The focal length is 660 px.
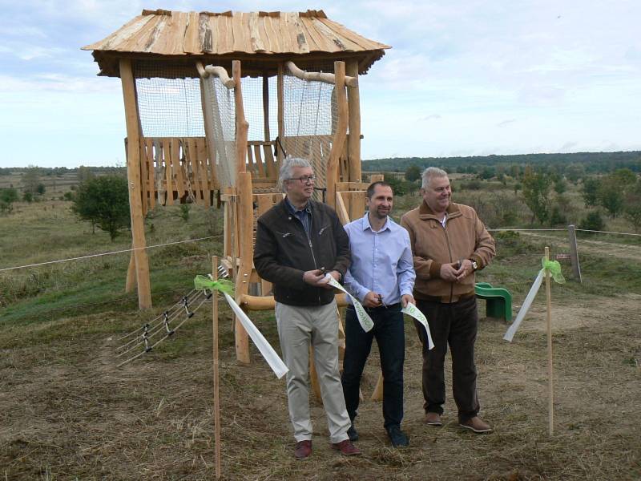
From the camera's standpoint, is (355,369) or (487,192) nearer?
(355,369)

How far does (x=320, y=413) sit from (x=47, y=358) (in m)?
3.71

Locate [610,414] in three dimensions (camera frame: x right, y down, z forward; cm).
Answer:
(231, 139, 530)

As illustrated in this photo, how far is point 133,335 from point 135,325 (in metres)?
0.58

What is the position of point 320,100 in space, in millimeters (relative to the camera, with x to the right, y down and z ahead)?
(5, -1660, 7891)

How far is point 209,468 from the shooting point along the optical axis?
4.33 m

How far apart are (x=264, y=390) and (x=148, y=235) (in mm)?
16525

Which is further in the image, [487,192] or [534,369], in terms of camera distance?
[487,192]

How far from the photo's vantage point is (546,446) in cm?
457

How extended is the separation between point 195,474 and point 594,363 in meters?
4.62

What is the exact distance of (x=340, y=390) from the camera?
4.59 meters

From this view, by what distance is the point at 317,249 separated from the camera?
4.52 metres

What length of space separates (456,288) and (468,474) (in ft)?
4.23

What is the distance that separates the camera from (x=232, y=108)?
7402 mm

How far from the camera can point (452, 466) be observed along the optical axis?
437 cm

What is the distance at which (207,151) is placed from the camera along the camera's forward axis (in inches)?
402

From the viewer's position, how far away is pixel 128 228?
23734 millimetres

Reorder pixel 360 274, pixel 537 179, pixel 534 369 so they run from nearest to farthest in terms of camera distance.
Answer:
pixel 360 274
pixel 534 369
pixel 537 179

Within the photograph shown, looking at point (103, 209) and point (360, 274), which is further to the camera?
point (103, 209)

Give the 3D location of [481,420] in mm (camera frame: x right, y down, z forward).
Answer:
(1223, 1370, 5062)

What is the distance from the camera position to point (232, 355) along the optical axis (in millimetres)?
7602

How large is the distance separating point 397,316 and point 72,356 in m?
4.76

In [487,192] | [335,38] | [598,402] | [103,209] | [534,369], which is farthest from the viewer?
[487,192]
